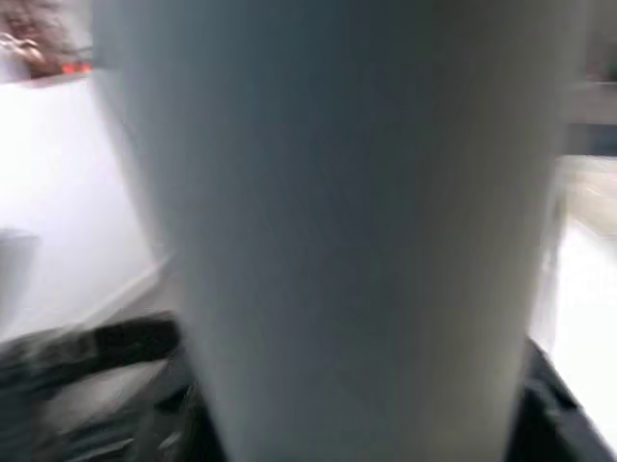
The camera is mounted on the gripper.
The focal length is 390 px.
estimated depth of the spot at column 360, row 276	2.0 in
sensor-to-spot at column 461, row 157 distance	1.7 in
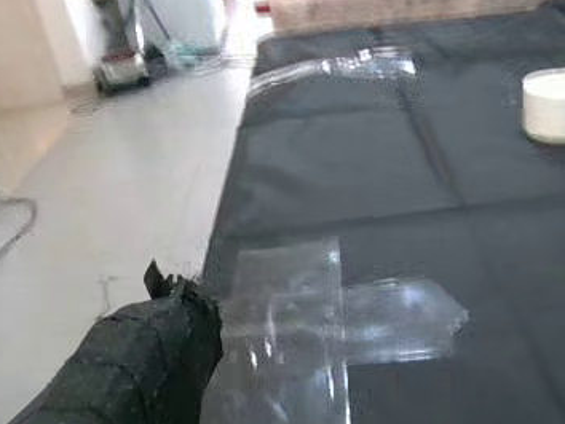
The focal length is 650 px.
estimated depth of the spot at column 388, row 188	14.5 in
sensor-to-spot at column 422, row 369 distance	8.9 in
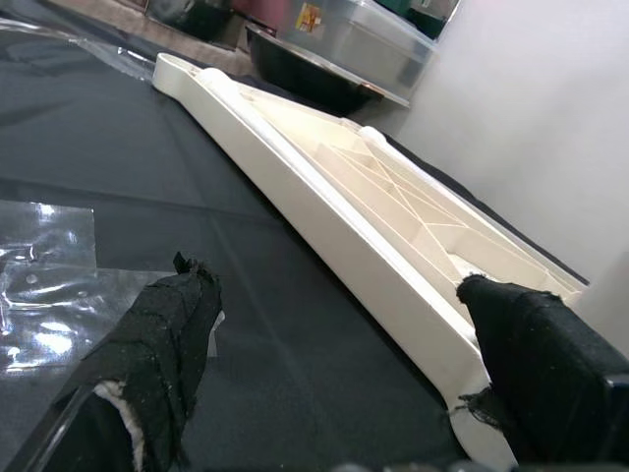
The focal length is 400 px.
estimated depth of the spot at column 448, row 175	33.1 in
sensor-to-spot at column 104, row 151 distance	9.9 in
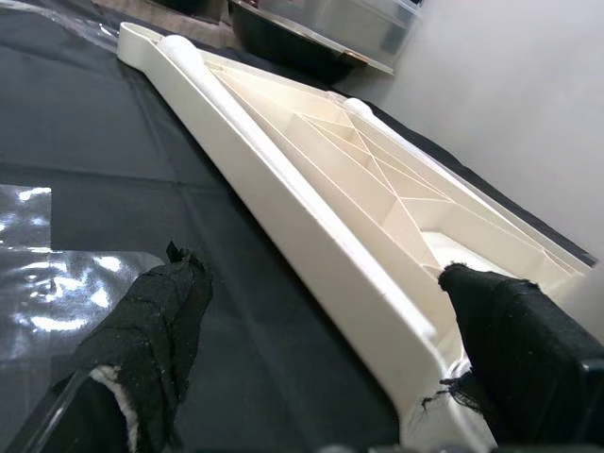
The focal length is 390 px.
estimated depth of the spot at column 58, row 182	7.4 in
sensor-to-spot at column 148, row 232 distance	7.3 in
